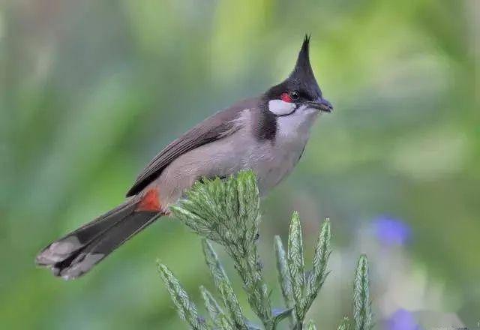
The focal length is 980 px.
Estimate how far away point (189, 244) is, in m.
0.708
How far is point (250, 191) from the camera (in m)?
0.374
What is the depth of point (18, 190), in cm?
70.7
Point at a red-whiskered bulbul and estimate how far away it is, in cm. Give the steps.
Position in the image: (198, 157)
Endpoints: (45, 265), (319, 90)
Span in pixels = √((319 - 45)² + (265 - 90)²) = 325 px
Real span ≈ 18.8 cm
Depth = focal length · real span / span in pixels = 980 · 18.8 / 325 = 56.7 cm
